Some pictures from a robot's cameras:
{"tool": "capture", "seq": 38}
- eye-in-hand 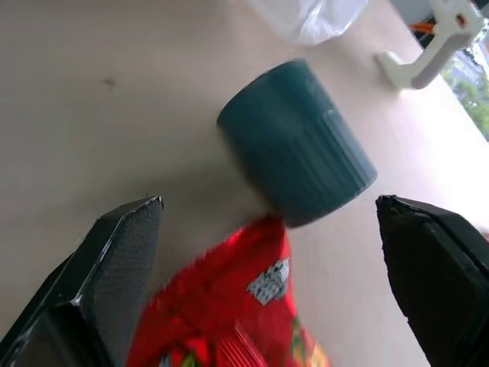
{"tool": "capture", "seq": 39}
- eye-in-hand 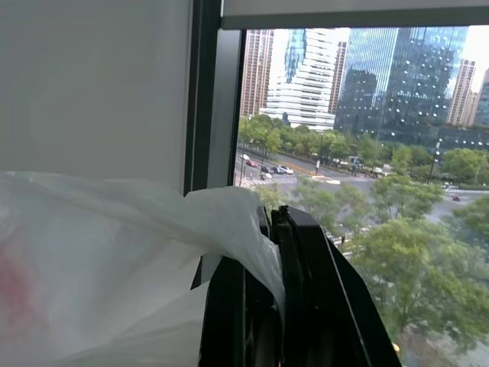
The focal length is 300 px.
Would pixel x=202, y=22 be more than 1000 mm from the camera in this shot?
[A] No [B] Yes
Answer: A
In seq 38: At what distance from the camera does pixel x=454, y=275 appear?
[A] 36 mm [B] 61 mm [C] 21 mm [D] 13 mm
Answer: B
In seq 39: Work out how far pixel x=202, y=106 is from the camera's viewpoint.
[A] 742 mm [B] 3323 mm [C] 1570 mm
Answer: A
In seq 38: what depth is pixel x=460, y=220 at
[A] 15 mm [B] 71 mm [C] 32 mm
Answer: B
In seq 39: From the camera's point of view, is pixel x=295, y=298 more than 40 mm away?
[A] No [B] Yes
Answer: B
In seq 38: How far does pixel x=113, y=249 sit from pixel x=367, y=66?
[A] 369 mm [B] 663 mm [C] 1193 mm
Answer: A
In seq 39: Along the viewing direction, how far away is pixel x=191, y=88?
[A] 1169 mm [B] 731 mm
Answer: B
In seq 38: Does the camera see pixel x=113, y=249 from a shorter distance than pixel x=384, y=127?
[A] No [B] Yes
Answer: B
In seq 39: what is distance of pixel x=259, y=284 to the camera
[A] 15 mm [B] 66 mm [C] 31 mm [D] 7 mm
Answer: B
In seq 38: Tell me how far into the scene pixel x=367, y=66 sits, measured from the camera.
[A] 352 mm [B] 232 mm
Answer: A
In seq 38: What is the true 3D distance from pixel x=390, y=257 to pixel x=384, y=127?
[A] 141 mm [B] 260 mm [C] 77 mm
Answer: B
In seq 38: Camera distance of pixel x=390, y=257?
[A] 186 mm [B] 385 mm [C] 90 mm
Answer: C
